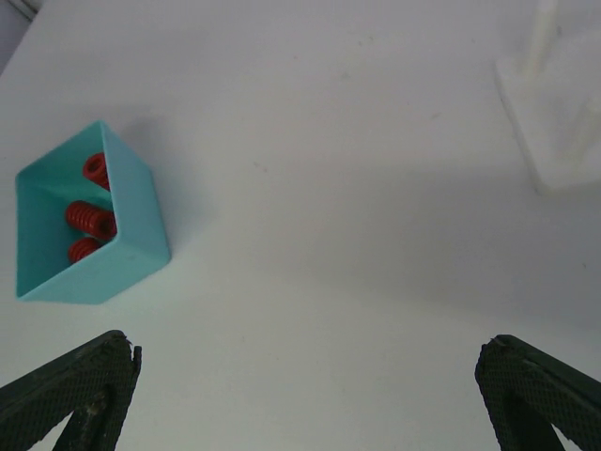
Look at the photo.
**Question:** Determine whether the spot at <28, 57> is located at a distance greater than 31 cm from the camera.
**Answer:** yes

**Question:** Find the distance between the spot at <276, 288> and the camera.
**Answer:** 29.6 cm

**Question:** Does the spot at <358, 309> appear deeper in the image than the spot at <172, 207>?
**Answer:** no

**Question:** Of the spot at <482, 203> and the spot at <216, 229>, which sits deeper in the scene?
**Answer:** the spot at <216, 229>

**Question:** For the log: distance between the spot at <28, 57> and the spot at <482, 203>?
**Answer:** 72.3 cm

**Question:** Work out how far the spot at <129, 312> is from the spot at <358, 309>.
**Answer:** 21.2 cm

**Question:** How far does the spot at <129, 312> lie from the point of view of this shot?
**Answer:** 33.6 cm

**Question:** So how far is the spot at <216, 229> from the spot at <172, 207>?
**Answer:** 6.3 cm

